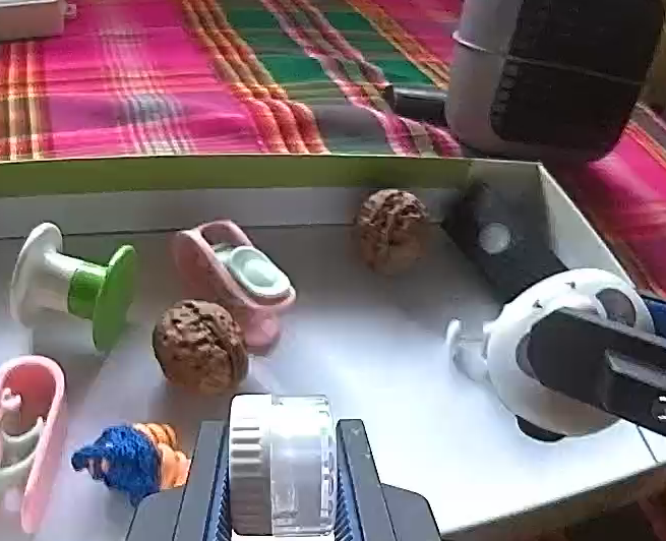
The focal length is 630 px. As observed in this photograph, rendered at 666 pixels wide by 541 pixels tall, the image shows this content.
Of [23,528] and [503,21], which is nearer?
[23,528]

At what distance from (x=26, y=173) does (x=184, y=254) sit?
0.205ft

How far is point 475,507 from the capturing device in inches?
7.08

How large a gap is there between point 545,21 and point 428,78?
126mm

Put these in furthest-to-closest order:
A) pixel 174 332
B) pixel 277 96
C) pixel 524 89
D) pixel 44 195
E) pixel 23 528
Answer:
pixel 277 96 → pixel 524 89 → pixel 44 195 → pixel 174 332 → pixel 23 528

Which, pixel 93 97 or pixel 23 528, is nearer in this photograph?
pixel 23 528

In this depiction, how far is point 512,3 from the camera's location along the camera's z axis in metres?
0.271

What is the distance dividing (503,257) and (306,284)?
0.078m

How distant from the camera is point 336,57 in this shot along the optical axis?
0.389 meters

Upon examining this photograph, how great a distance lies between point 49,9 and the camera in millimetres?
328

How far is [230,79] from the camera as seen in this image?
0.337 m

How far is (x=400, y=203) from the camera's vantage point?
0.753 feet

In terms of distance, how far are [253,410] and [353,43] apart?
35.5 centimetres

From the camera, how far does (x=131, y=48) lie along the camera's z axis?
1.134 feet

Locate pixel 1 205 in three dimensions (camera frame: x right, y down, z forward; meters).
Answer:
(-0.117, -0.023, 0.199)

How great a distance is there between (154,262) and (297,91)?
0.539 feet

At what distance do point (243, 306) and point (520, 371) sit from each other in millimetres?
93

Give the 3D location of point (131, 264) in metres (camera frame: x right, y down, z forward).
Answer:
(-0.061, -0.002, 0.185)

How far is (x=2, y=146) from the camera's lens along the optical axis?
0.251 m

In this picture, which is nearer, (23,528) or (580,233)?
(23,528)

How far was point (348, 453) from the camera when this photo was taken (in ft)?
0.349

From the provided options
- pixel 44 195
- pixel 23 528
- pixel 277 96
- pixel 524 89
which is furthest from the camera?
pixel 277 96

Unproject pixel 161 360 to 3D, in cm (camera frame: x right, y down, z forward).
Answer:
(-4.9, 2.6, 17.5)
